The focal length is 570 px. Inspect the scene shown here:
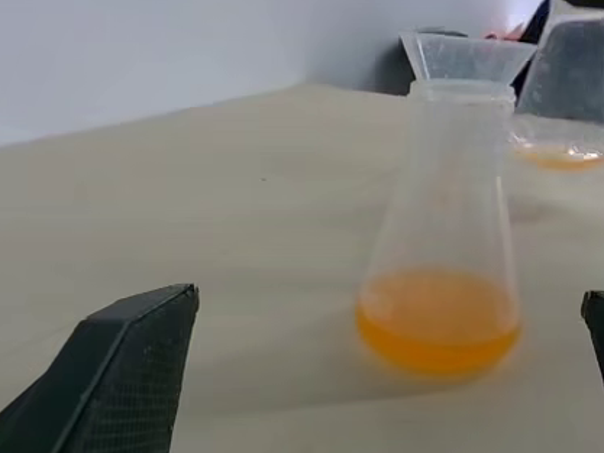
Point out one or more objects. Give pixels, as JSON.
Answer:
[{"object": "orange liquid", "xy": [439, 322]}, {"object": "funnel", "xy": [468, 61]}]

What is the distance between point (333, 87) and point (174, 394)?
874 millimetres

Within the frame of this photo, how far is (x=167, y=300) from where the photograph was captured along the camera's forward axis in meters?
0.087

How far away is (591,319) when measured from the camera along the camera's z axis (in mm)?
96

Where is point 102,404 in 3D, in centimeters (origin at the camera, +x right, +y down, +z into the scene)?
(-2.2, 2.0, 6.5)

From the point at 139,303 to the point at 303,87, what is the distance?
84.2 cm

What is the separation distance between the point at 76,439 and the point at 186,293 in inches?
1.48

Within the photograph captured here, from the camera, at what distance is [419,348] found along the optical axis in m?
0.257

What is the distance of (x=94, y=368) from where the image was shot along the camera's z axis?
0.219 ft

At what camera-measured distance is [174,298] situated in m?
0.090

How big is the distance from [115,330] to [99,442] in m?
0.014

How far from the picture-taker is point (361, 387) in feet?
0.808

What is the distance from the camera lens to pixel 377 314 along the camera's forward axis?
0.272 m

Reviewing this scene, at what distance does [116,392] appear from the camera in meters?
0.068

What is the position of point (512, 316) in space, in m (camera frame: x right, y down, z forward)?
(0.102, 0.043, 0.268)
